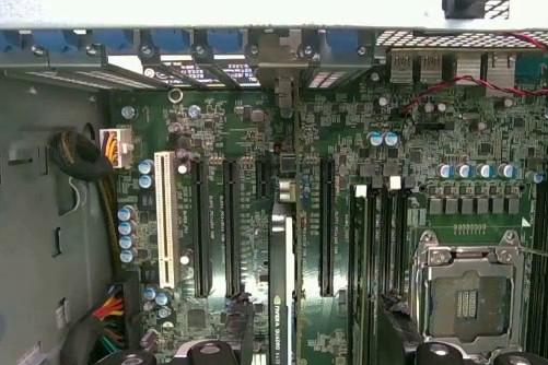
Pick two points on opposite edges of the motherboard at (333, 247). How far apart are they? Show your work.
Real size: about 27.1 cm
Edges: (122, 254), (534, 241)
Apparent size = sqrt((534 - 122)^2 + (254 - 241)^2) = 412 px
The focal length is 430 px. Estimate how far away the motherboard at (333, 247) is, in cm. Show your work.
Distance from the camera = focal length * real size / apparent size = 430 * 27.1 / 412 = 28.3 cm
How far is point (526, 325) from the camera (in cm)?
29.4
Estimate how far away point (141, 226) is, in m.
0.277
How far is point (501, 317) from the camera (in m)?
0.291
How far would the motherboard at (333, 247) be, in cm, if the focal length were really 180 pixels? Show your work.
Distance from the camera = focal length * real size / apparent size = 180 * 27.1 / 412 = 11.8 cm
